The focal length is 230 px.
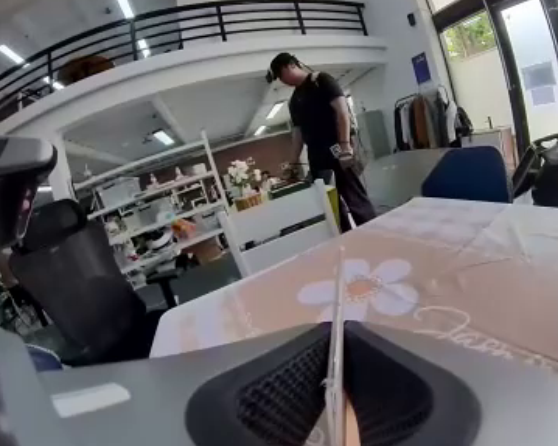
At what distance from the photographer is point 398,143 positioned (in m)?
3.232

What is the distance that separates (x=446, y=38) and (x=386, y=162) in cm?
223.0

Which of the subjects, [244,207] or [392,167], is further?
[392,167]

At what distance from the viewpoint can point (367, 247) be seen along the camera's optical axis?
431 millimetres

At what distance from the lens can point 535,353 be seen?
11.0 cm

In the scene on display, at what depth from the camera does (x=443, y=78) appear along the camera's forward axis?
8.214ft

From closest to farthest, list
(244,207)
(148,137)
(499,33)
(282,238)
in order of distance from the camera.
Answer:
(282,238) → (244,207) → (499,33) → (148,137)

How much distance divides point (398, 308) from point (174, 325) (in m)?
0.366

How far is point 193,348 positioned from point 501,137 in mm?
3347

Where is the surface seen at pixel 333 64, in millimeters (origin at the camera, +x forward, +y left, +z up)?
(3193, -744, 2516)

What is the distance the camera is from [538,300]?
5.75 inches

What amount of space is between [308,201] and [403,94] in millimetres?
3760

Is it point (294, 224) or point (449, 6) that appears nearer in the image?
point (294, 224)

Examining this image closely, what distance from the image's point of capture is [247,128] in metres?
6.414

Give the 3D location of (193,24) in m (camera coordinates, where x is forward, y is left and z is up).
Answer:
(2.872, 1.440, 2.855)

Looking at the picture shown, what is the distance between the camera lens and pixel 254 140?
285.24 inches

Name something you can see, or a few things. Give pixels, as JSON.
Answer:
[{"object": "thin card", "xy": [338, 443]}]

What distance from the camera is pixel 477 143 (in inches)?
85.96
